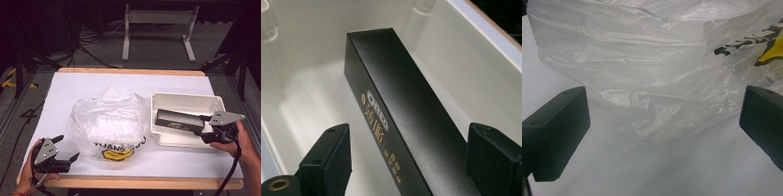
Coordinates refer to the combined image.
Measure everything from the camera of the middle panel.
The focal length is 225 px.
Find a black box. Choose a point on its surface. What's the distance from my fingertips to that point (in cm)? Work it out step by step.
Where the fingertips would meet: pixel (408, 136), depth ≈ 11.2 cm
Black box: pixel (406, 124), depth ≈ 17.0 cm
Forward = object depth - fingertip depth = 17.0 - 11.2 = 5.8 cm
Right of the fingertips ≈ 0.4 cm
Down from the fingertips ≈ -0.6 cm
Distance = √(forward² + right² + down²) = √(5.8² + 0.4² + (-0.6)²) = 5.8 cm
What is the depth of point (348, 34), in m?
0.21
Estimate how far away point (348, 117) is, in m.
0.23
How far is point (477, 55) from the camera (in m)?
0.23
